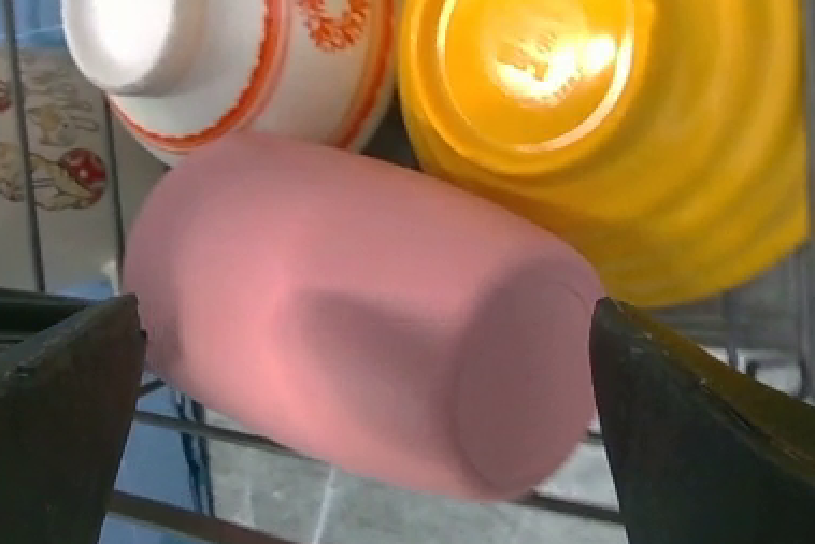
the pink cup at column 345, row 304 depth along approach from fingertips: 0.9cm.
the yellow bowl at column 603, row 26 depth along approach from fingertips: 5.3cm.
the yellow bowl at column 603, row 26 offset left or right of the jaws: 4.6cm right.
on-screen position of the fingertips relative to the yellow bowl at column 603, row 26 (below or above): Below.
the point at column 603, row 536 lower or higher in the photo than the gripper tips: Lower.
